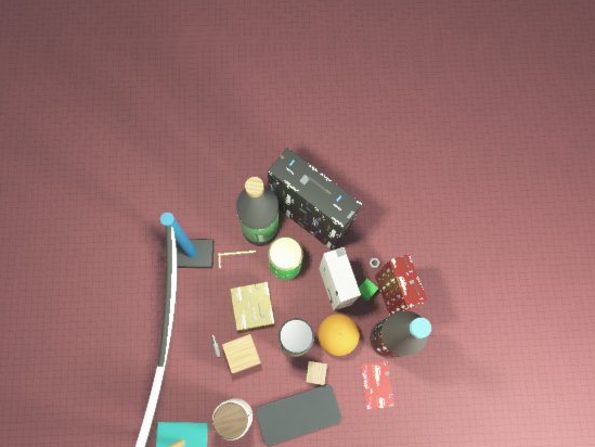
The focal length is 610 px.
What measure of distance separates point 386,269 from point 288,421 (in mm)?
353

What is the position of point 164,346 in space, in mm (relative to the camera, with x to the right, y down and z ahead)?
(-212, 196, 973)

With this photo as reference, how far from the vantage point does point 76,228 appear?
1.282 metres

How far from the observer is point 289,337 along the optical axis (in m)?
1.119

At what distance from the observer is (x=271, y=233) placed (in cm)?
120.9

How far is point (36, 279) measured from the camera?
1.254m

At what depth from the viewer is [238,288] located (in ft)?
4.036

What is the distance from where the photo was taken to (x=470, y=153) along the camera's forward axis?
1.344 meters

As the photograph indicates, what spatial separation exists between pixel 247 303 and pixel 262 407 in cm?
20.4

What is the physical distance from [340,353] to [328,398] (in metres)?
0.100

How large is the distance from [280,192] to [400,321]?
335 mm

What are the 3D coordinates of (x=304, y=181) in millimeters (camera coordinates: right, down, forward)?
(12, -74, 1098)

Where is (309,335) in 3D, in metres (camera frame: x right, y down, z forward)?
(0.022, 0.205, 1.120)

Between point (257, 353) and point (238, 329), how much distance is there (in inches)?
2.40

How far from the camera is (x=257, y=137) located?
1.341 metres

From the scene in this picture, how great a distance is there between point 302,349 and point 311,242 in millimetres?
257

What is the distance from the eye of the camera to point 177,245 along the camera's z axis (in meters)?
1.263

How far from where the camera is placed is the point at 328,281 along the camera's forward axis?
1.176 metres
